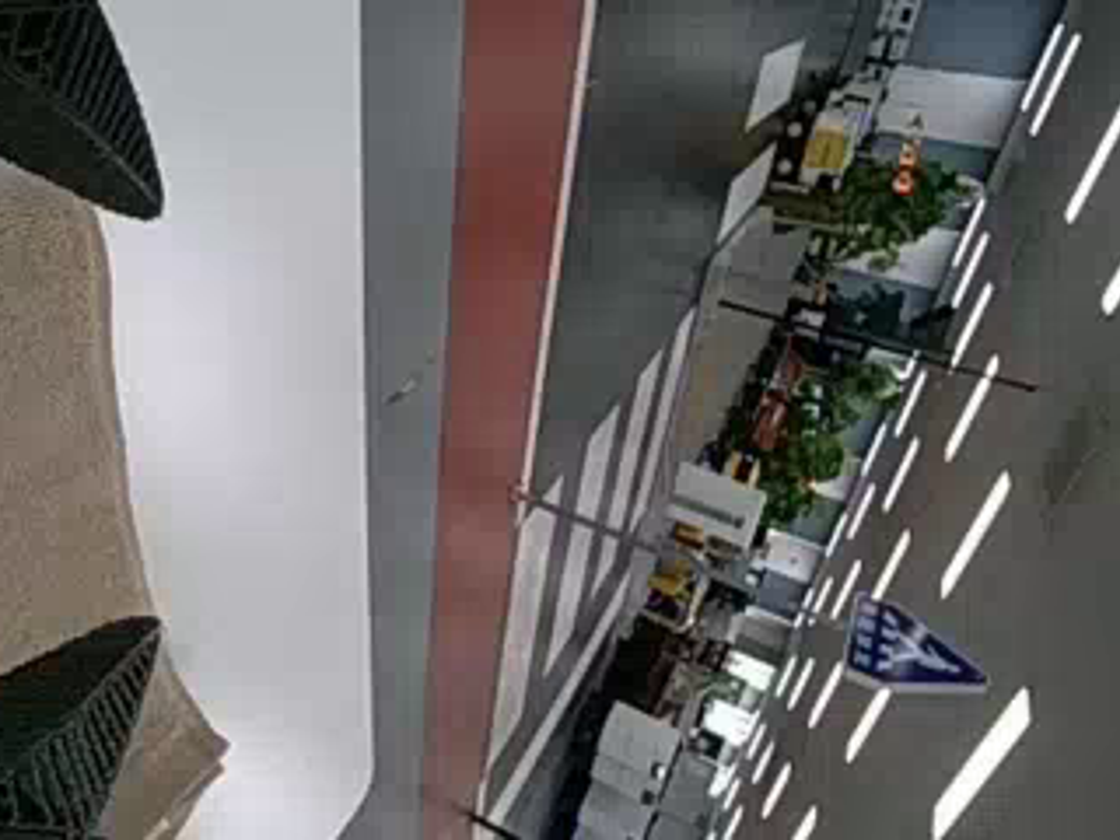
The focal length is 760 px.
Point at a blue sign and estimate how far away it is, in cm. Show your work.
Position in the image: (911, 659)
Edge pixels: (847, 635), (976, 668)
Apparent size = sqrt((976 - 847)^2 + (668 - 635)^2) = 133 px
Actual size ≈ 49.0 cm
Distance = focal length * actual size / apparent size = 760 * 49.0 / 133 = 280.0 cm
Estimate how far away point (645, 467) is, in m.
6.67
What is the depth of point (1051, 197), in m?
7.92
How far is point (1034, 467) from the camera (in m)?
5.42
